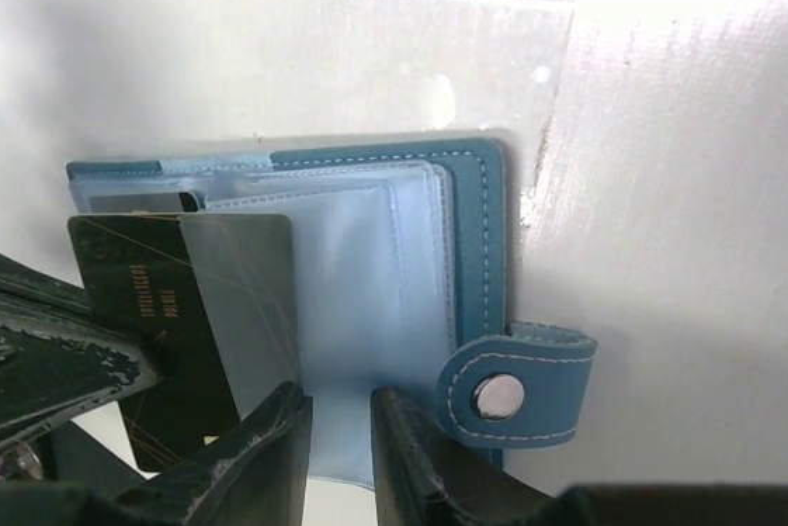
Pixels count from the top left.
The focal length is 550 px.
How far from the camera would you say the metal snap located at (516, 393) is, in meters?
Depth: 0.120 meters.
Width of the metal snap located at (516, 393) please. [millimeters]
Roughly 10 millimeters.
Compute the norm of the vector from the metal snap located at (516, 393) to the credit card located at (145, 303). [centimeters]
Somewhere around 9.6 centimeters.
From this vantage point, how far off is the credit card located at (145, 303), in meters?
Looks like 0.145 meters.
